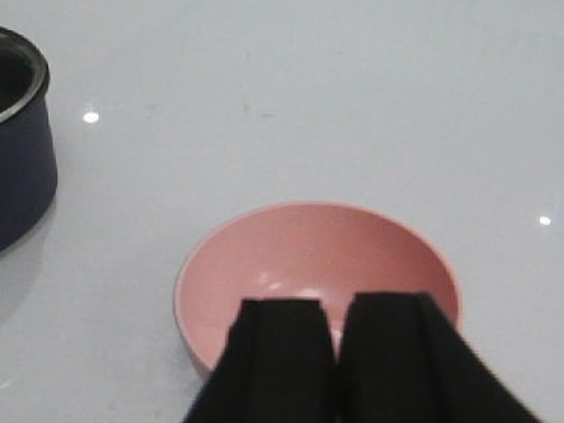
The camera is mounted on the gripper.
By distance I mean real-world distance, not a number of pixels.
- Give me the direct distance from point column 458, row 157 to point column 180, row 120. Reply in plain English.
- Looks like 217 millimetres.
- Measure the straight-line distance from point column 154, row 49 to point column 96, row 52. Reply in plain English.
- Best guess: 52 millimetres.
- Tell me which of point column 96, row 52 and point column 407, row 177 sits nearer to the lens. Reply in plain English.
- Should be point column 407, row 177.
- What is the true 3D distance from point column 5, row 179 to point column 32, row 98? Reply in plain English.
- Roughly 47 millimetres.
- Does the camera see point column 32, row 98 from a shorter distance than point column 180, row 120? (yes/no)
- yes
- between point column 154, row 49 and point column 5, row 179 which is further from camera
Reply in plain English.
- The more distant is point column 154, row 49.
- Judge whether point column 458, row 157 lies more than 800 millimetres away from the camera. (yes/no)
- no
